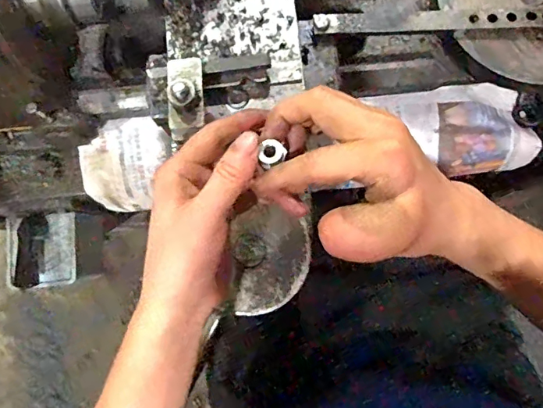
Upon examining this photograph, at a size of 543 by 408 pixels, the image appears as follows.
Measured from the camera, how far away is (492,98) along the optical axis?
1.864 feet

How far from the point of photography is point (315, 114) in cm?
26.6

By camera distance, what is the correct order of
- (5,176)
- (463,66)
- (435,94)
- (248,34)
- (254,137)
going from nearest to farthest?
1. (254,137)
2. (248,34)
3. (463,66)
4. (435,94)
5. (5,176)

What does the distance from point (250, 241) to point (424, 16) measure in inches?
10.53

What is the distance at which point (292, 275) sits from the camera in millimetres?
393

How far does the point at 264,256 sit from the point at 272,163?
5.28 inches

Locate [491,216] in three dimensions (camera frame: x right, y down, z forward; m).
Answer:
(0.138, 0.007, 0.300)

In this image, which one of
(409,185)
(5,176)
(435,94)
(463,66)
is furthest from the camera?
(5,176)

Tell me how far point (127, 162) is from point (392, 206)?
397 mm

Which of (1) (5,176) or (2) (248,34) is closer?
(2) (248,34)

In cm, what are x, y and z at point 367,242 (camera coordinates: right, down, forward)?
(5.2, 2.0, 26.2)

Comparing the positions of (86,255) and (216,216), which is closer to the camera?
(216,216)

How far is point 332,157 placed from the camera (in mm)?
255

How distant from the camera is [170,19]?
389 mm

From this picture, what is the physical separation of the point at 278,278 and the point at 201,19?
8.91 inches

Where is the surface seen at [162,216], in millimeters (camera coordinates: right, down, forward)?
(-63, 7, 274)

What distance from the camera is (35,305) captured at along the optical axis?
1.288m

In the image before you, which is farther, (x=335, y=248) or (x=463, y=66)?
(x=463, y=66)

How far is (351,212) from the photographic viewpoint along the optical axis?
262 mm

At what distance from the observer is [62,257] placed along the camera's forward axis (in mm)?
627

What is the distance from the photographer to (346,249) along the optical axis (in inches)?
10.39

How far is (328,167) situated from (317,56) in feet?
0.742

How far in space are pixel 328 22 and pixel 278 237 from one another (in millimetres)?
208
